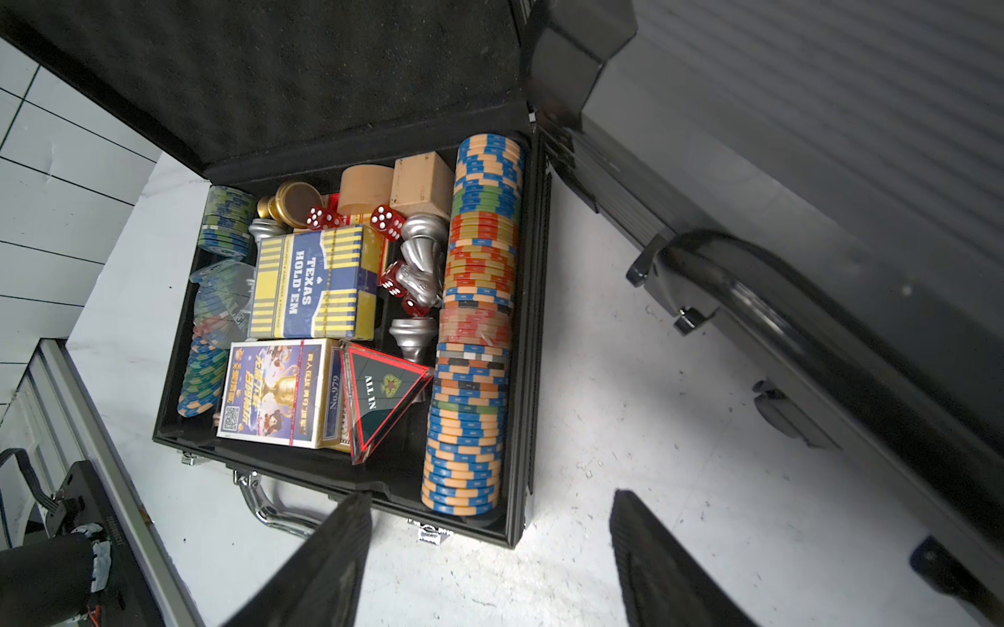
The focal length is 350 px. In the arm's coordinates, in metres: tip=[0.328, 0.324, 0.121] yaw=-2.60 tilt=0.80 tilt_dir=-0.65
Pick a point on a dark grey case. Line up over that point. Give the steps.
Dark grey case: at (816, 136)
Where the gripper would land: (563, 470)
Offset right in the picture ≈ 0.087 m
Offset up in the picture ≈ 0.089 m
Picture right, in the arm's axes = (cos(yaw), sin(yaw)) = (cos(-2.60), sin(-2.60)) = (-0.857, -0.516)
Picture up, in the arm's axes = (-sin(yaw), cos(yaw)) = (0.516, -0.857)
Move = offset right × picture right + offset up × picture up = 0.087 × (-0.857, -0.516) + 0.089 × (0.516, -0.857) = (-0.029, -0.121) m
Target = tip + move = (0.328, 0.324) + (-0.029, -0.121) = (0.299, 0.203) m
Length of the move = √((-0.029)² + (-0.121)²) = 0.124 m
Lined up before moving (within 0.02 m)? 0.124 ≥ 0.02, so no
